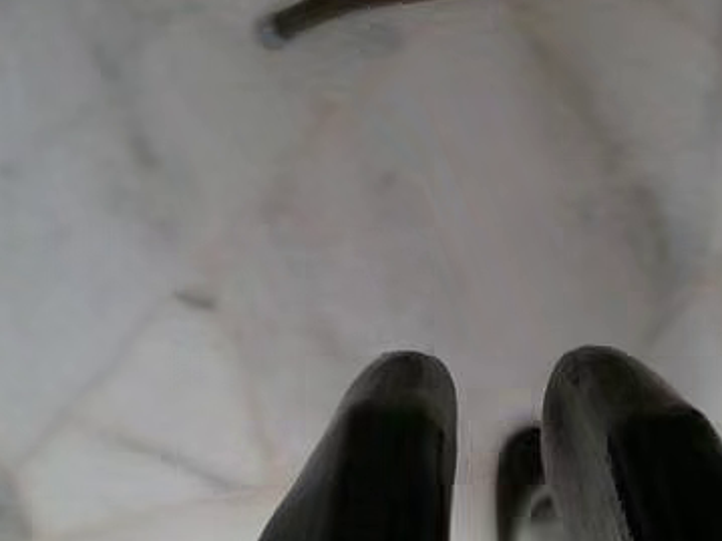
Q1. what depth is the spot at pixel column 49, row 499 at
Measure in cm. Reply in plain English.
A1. Approximately 67 centimeters.

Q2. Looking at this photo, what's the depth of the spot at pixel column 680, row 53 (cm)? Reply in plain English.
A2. Around 65 centimeters.

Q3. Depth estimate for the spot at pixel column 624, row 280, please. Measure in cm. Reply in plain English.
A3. Around 64 centimeters.

